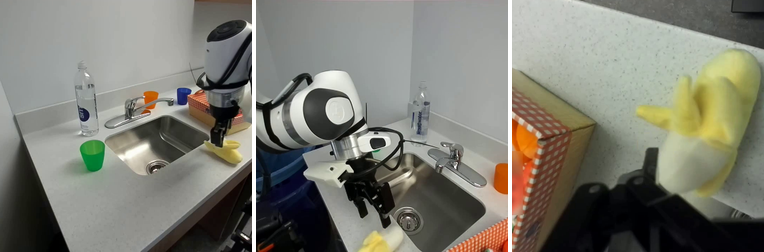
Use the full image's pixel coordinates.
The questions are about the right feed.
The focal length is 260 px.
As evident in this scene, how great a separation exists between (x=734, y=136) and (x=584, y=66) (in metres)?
0.193

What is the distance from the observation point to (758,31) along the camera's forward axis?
89.9 cm

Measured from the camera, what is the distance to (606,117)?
1.010 feet

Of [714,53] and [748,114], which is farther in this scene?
[714,53]

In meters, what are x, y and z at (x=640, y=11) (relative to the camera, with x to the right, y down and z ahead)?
(0.012, -0.484, 1.122)

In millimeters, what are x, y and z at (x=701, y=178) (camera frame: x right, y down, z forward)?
(48, 40, 199)

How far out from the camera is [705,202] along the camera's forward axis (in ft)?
0.867

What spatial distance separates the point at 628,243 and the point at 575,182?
102 millimetres

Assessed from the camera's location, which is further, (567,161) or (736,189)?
(567,161)

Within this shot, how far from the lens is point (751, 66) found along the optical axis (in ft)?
0.653

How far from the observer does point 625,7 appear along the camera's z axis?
45.46 inches

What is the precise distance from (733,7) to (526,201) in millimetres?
925

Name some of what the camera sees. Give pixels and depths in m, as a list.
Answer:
- banana plush toy [725, 92]: 0.192 m
- box [569, 168]: 0.303 m
- white speckled counter [608, 60]: 0.290 m

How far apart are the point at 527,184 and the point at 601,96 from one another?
4.70 inches

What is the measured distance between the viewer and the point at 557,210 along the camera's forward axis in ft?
1.064

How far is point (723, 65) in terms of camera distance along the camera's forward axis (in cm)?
20.5

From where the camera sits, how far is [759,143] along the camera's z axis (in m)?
0.227
